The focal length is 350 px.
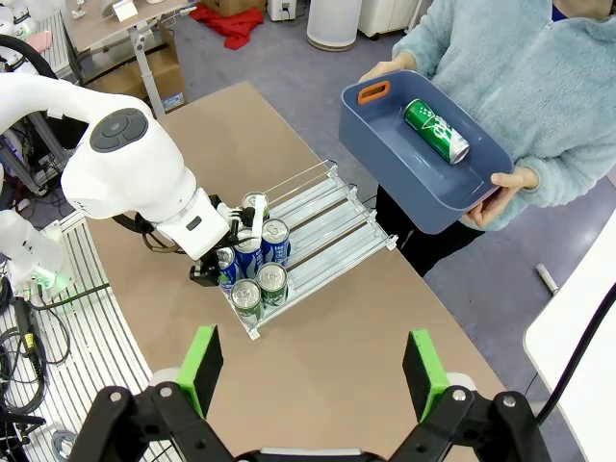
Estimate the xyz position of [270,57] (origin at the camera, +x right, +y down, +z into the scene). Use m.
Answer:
(-0.269, -1.354, 2.331)

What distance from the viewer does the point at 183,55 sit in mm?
2320

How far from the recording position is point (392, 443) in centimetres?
59.1

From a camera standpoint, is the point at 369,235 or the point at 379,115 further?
the point at 369,235

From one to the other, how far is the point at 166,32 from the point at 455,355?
2221 mm

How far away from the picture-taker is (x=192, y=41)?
2.41 meters

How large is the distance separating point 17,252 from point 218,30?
2.52m

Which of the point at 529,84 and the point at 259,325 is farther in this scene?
the point at 259,325

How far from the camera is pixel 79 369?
717mm

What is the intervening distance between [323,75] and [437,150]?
6.317 ft

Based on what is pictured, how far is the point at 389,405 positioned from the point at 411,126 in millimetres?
564

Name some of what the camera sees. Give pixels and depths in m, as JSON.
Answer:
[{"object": "green can", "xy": [434, 130], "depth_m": 0.611}, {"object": "counter", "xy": [317, 317], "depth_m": 0.696}]

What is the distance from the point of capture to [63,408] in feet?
2.18

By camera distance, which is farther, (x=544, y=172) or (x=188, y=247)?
(x=544, y=172)

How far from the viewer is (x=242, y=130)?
898 mm

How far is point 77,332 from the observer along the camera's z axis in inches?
29.76

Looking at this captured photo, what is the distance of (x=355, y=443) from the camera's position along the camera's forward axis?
590 millimetres

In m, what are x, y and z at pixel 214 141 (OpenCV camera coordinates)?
(-0.246, -0.259, 0.875)
